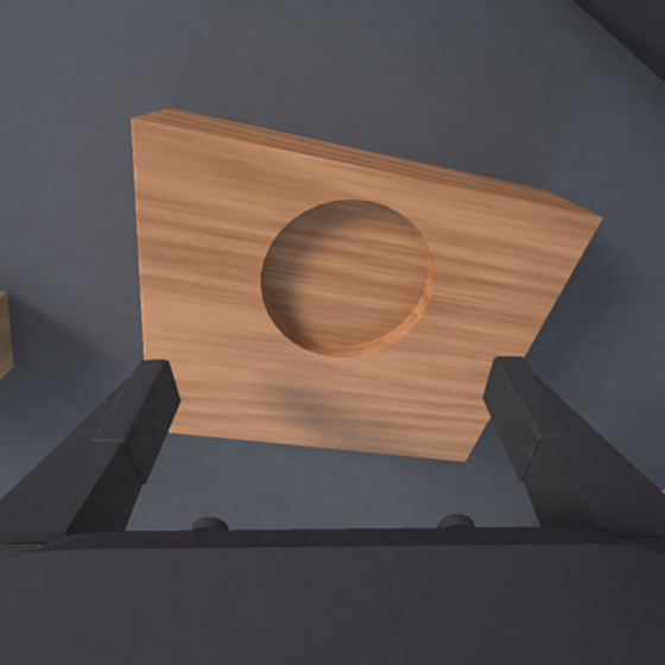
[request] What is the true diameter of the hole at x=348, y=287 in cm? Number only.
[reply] 5.3
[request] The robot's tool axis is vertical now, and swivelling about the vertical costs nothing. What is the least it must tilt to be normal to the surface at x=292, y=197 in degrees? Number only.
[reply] 0
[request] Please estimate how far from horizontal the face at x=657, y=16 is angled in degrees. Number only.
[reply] 90
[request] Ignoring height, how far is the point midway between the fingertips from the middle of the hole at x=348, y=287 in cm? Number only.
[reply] 1.7
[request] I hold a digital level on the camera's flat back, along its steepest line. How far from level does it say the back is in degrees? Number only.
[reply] 33
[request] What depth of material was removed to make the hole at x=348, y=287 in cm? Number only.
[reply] 0.7
